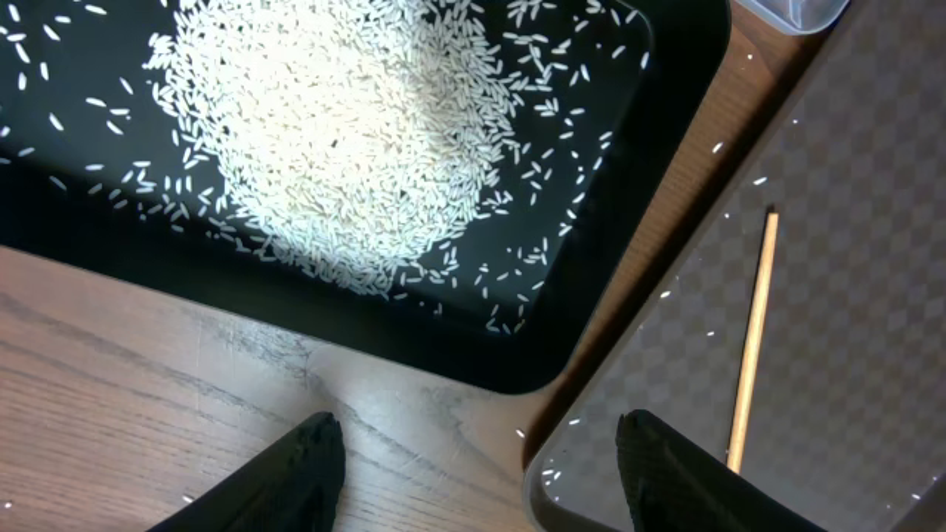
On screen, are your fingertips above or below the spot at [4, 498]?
The fingertips appear above the spot at [4, 498] in the picture.
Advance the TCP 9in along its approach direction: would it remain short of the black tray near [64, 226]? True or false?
False.
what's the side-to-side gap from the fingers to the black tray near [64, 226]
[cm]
Roughly 16.9cm to the left.
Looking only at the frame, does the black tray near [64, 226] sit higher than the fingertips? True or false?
True.
